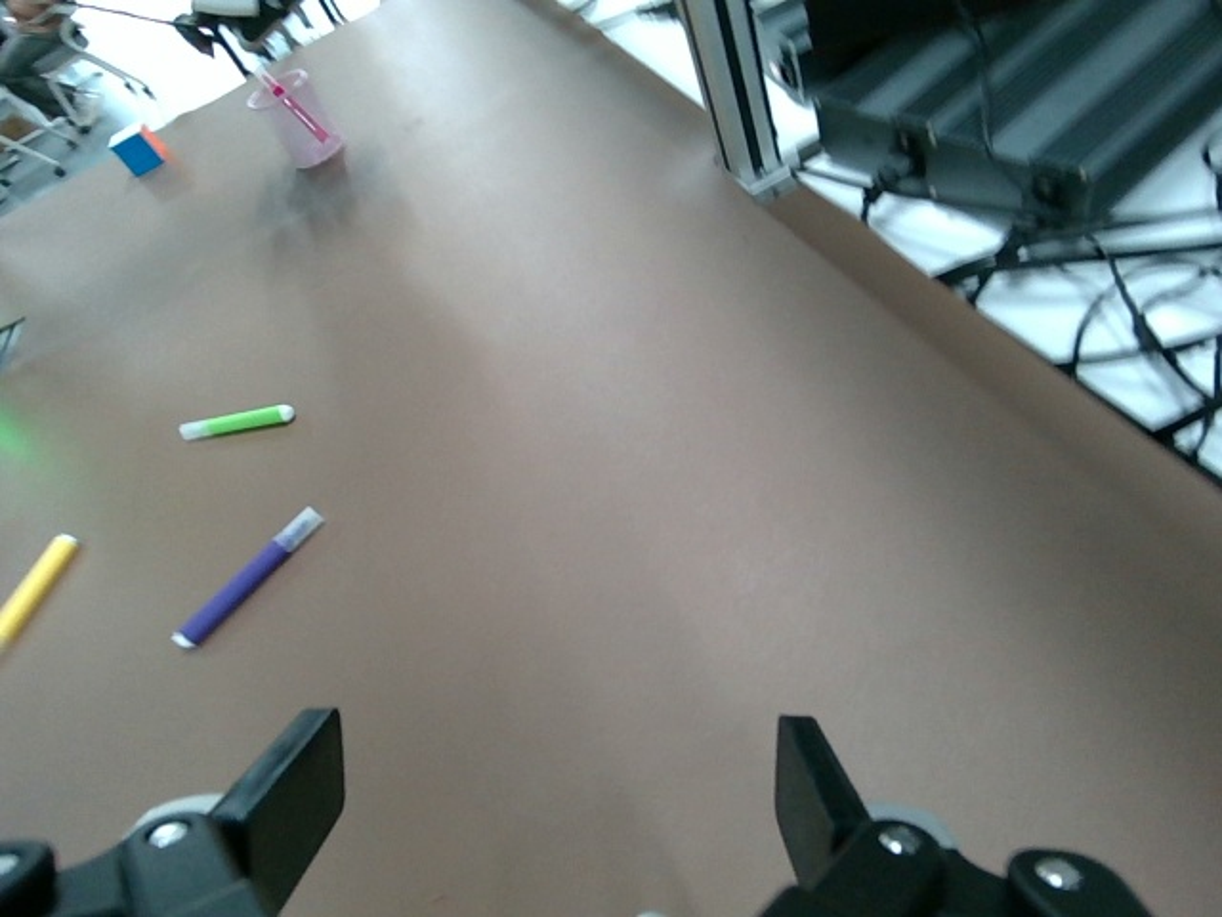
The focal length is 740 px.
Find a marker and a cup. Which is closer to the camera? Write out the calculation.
Marker: pixel (302, 526), depth ≈ 56.3 cm
Cup: pixel (298, 119), depth ≈ 100.9 cm
Compare the depths: 56.3 < 100.9
Answer: marker
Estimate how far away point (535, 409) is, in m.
0.562
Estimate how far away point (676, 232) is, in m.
0.641
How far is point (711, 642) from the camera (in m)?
0.397
